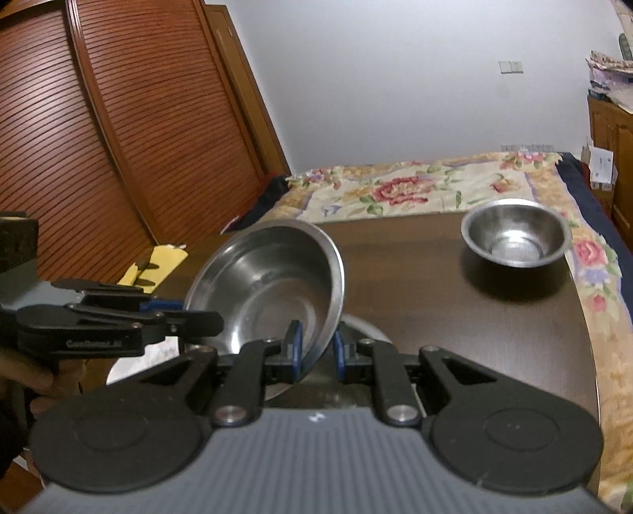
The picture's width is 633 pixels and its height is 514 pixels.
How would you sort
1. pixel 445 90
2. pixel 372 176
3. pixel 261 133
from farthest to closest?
pixel 261 133
pixel 445 90
pixel 372 176

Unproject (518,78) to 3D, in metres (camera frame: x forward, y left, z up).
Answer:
(1.291, -1.326, 1.199)

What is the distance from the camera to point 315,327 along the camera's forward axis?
16.5cm

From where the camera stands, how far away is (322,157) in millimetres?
2339

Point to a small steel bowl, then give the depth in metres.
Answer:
(516, 237), 0.293 metres

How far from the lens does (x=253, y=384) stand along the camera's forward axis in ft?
0.237

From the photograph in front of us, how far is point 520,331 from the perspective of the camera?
0.675 feet

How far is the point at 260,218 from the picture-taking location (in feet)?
4.172

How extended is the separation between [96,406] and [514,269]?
0.342 metres

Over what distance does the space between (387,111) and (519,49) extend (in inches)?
44.13

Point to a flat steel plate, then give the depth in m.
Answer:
(366, 330), 0.203 m

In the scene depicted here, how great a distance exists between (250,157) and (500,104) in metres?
1.666

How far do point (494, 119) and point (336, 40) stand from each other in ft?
4.074

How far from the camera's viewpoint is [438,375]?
7.2 cm

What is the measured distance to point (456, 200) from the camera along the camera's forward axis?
94.5 centimetres

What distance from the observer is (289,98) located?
210.8 centimetres

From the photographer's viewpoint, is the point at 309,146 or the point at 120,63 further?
the point at 309,146

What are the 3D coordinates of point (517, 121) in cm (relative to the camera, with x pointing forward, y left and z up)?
(148.0, -136.8, 94.9)

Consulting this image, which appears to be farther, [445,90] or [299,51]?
[299,51]
